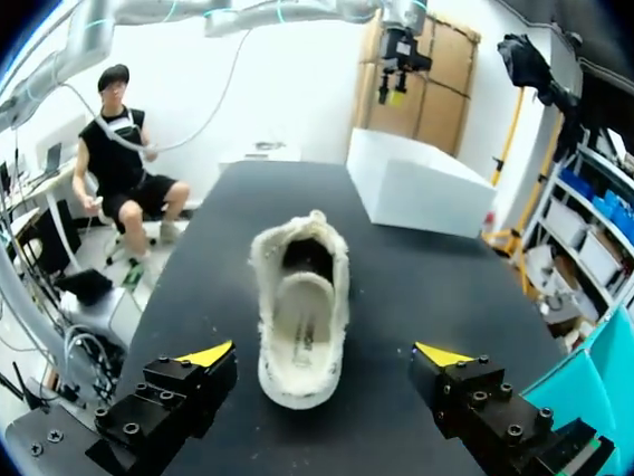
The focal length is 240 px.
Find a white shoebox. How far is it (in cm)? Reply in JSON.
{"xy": [426, 189], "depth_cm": 42.4}
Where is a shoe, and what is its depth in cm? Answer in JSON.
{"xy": [300, 320], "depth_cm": 23.6}
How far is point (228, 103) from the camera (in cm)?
120.3
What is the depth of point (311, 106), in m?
1.29
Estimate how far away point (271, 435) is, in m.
0.16
